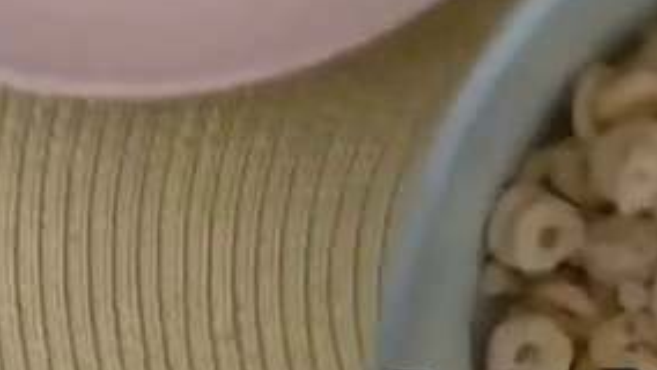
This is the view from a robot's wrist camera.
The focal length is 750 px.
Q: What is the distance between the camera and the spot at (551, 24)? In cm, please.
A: 11.8 cm
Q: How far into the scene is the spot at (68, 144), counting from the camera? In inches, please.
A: 6.9 in
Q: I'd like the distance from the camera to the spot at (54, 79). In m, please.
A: 0.153 m
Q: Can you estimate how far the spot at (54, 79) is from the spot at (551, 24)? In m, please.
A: 0.093 m
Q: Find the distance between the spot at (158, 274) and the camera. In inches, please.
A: 6.9 in
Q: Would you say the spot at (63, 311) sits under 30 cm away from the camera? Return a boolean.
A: true
